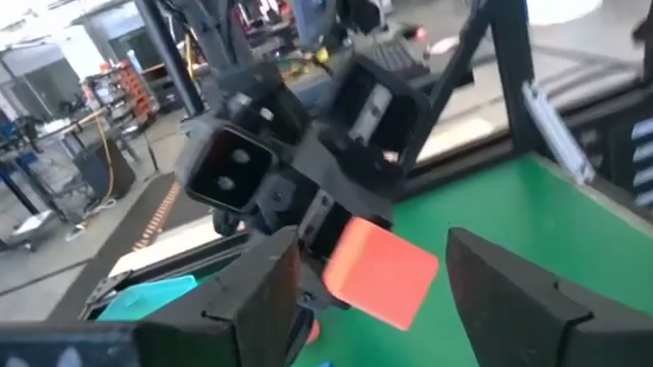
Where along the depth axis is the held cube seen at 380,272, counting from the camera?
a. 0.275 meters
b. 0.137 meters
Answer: b
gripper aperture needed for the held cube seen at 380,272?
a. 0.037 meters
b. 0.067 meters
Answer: a
